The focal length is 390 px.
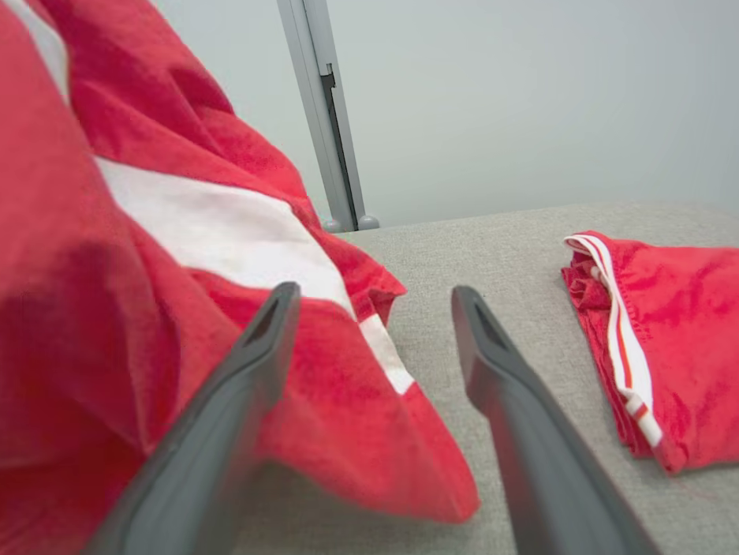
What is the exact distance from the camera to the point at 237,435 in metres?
0.07

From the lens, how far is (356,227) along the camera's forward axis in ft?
2.43

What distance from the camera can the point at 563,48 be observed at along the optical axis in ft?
1.74

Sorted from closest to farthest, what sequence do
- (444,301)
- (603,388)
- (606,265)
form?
(603,388), (606,265), (444,301)

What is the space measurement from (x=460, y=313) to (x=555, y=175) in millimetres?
638

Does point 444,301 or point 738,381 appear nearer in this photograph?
point 738,381

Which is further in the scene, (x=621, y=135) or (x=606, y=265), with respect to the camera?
(x=621, y=135)

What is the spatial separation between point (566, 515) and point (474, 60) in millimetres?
620

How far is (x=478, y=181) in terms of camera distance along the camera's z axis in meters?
0.66

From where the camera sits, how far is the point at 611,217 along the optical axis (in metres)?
0.36

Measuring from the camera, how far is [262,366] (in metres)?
0.08

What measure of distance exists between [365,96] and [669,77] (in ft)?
1.48

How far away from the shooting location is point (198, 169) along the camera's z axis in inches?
6.03

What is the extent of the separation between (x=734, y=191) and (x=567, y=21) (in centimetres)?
42.2

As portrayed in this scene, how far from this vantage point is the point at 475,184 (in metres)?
0.66

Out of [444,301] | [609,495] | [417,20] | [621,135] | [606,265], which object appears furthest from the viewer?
[621,135]

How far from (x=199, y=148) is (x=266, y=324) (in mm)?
97

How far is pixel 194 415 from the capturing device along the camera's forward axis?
6.9 centimetres

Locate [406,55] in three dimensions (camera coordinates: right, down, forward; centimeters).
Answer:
(5.4, -32.4, 55.6)

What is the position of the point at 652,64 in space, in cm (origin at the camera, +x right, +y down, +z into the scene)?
(40.9, -30.8, 52.8)

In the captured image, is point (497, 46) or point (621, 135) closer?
point (497, 46)

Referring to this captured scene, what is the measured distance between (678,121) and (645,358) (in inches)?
22.79

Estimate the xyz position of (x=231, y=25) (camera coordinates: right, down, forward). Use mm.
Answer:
(-200, -365, 553)
